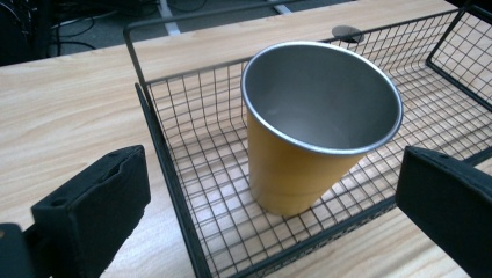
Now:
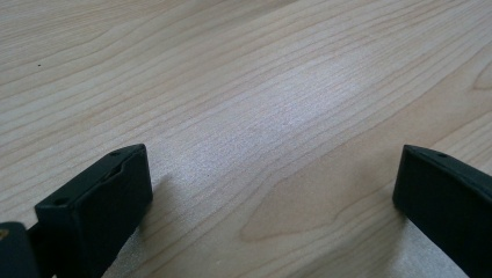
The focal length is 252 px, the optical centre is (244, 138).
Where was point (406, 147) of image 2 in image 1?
on the gripper
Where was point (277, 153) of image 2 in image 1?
out of view
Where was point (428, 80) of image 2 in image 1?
out of view
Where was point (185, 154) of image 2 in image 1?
out of view
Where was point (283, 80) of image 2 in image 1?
out of view
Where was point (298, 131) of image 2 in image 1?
out of view
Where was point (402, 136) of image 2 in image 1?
out of view
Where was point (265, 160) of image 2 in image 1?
out of view
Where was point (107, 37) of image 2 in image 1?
out of view
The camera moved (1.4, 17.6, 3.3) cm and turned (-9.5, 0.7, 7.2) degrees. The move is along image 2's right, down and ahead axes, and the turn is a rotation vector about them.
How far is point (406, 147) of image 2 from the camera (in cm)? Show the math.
Match in image 1: it moves with the camera, so can't triangulate
Estimated depth ≈ 8.0 cm
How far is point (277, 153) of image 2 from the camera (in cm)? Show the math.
Match in image 1: out of view, so can't triangulate
Estimated depth ≈ 10.6 cm
